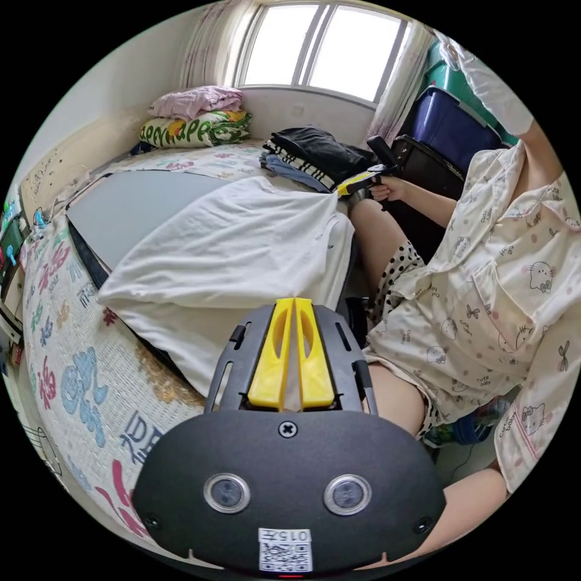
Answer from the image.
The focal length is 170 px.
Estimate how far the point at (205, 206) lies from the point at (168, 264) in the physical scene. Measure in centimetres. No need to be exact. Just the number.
19
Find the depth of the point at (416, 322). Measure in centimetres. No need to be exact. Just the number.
38
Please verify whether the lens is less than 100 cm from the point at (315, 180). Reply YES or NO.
YES
